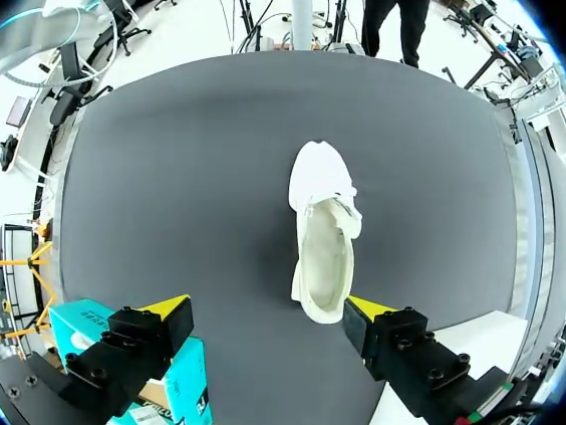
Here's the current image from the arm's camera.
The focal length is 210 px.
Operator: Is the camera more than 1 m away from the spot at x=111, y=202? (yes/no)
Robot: No.
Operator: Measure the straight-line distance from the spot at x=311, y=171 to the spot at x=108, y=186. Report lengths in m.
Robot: 0.503 m.
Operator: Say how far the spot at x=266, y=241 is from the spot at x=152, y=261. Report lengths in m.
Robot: 0.254 m.
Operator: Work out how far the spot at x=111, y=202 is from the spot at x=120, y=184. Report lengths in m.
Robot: 0.053 m.
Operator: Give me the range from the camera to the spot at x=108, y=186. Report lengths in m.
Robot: 0.412 m.
